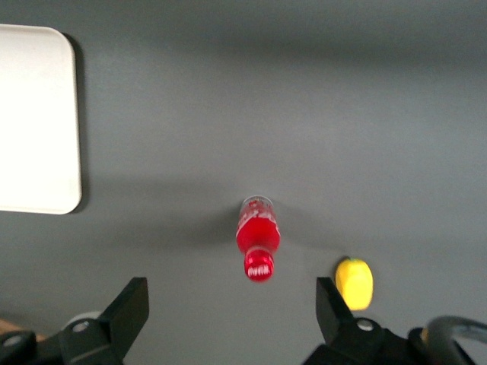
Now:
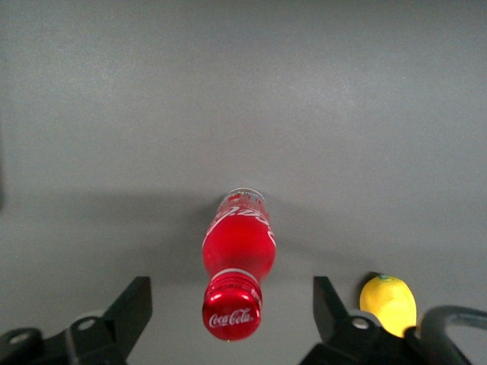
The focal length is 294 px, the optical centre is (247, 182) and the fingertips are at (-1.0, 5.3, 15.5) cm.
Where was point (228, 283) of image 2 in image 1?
[256, 254]
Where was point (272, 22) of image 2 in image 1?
[278, 78]
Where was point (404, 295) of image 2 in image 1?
[365, 271]
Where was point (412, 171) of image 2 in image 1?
[374, 187]
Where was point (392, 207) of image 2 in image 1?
[360, 211]
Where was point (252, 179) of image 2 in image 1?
[264, 189]
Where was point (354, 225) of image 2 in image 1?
[333, 223]
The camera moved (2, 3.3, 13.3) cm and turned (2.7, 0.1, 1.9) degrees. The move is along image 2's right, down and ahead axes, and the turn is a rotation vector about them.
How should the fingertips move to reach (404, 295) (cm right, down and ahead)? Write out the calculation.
Same point in image 1: (365, 271)
Lens distortion: small
With the camera's turn undone = (365, 271) rotated by (-2.7, -0.1, -1.9) degrees = (369, 282)
Shift in x = 369 - 404 = -35 px
Pixels from centre = 369 - 247 = 122 px
Depth = (focal length × move right - pixels from centre × move ahead) / shift = (294 × 2 - 122 × 13.3) / (-35) = (588 - 1622.6) / (-35) = -1034.6 / (-35) = 29.6 cm
Right of the camera ≈ 16.0 cm
Down from the camera ≈ 11.5 cm
From the fingertips = (right, down, depth) - fingertips = (16.0, 11.5, 29.6) - (-1.0, 5.3, 15.5) = (17.0, 6.2, 14.1) cm
Between the fingers? no
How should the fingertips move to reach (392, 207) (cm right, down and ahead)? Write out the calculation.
Same point in image 1: (360, 211)
Lens distortion: small
With the camera's turn undone = (360, 211) rotated by (-2.7, -0.1, -1.9) degrees = (361, 221)
Shift in x = 361 - 392 = -31 px
Pixels from centre = 361 - 247 = 114 px
Depth = (focal length × move right - pixels from centre × move ahead) / shift = (294 × 2 - 114 × 13.3) / (-31) = (588 - 1516.2) / (-31) = -928.2 / (-31) = 29.9 cm
Right of the camera ≈ 14.9 cm
Down from the camera ≈ 2.6 cm
From the fingertips = (right, down, depth) - fingertips = (14.9, 2.6, 29.9) - (-1.0, 5.3, 15.5) = (15.9, -2.7, 14.4) cm
Between the fingers? no
